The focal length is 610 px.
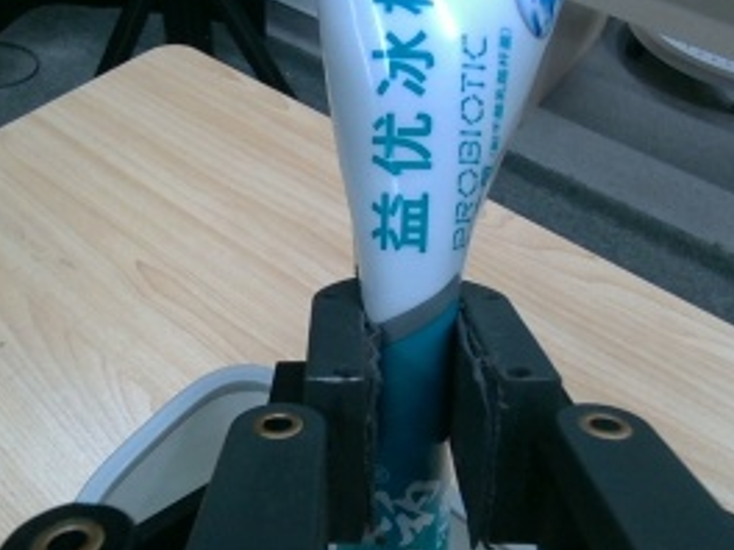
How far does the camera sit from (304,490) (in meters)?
0.060

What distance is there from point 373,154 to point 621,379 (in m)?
0.288

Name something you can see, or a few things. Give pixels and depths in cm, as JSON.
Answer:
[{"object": "toothpaste tube", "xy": [418, 137], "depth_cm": 7.7}]

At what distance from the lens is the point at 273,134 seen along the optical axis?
420mm

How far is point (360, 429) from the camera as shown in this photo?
0.077 metres

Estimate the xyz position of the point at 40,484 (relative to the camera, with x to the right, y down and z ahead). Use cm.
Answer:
(-14.2, 9.2, 25.6)

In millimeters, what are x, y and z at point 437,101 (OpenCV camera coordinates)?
(9, -22, 76)

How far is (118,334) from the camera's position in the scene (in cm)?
30.8

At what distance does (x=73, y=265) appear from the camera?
333 mm

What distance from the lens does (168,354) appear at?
0.304m

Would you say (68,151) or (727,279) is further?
(727,279)

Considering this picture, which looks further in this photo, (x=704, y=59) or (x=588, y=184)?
(x=704, y=59)

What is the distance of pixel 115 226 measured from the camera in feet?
1.160

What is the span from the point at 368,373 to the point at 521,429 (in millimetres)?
20

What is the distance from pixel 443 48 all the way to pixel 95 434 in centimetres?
26.1

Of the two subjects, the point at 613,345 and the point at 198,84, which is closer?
the point at 613,345

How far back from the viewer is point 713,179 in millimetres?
1399

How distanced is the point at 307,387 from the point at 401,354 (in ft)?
0.062
